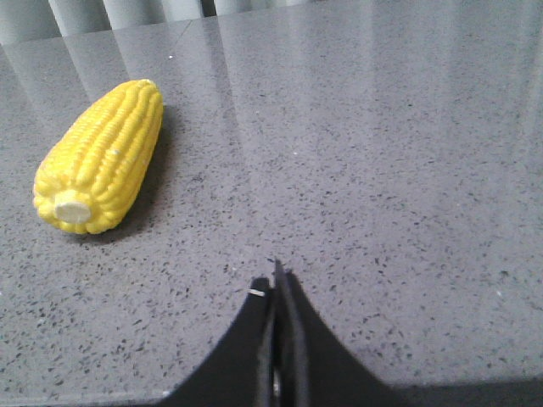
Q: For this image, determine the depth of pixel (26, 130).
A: 37.6 centimetres
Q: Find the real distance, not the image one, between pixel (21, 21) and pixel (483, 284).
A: 79.0 centimetres
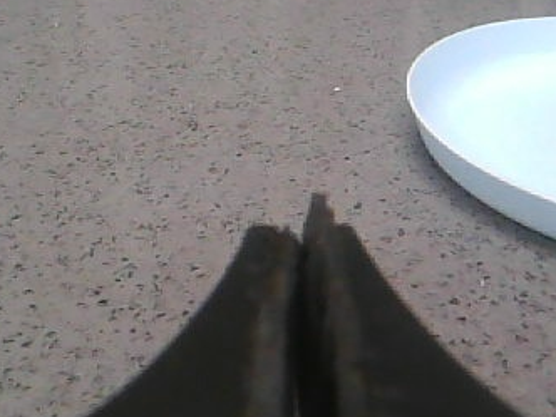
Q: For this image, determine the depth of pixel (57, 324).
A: 23.3 centimetres
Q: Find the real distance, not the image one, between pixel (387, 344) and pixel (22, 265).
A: 18.9 centimetres
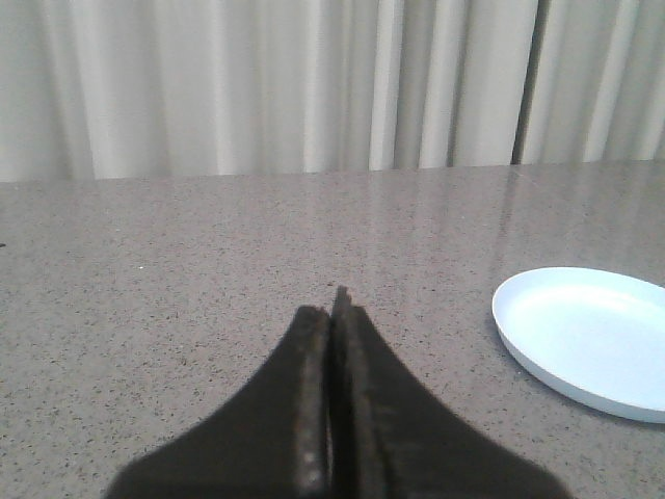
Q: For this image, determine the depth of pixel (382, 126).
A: 78.7 centimetres
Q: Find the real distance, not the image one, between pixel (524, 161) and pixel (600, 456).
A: 62.9 centimetres
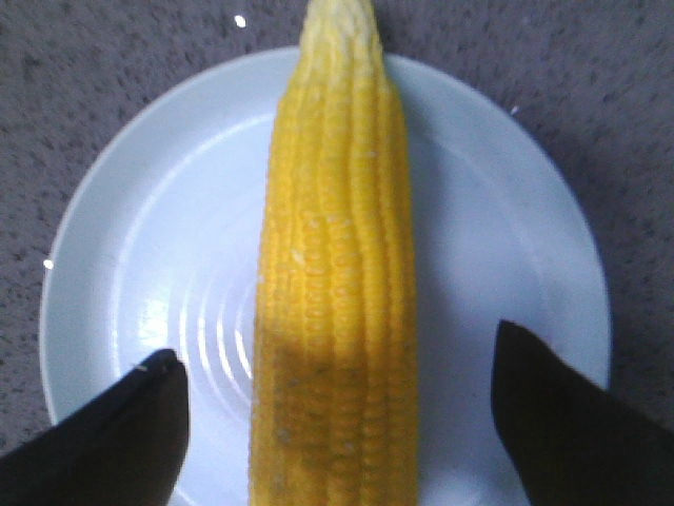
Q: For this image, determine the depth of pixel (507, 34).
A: 18.4 centimetres
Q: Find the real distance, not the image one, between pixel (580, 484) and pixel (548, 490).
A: 1.4 centimetres
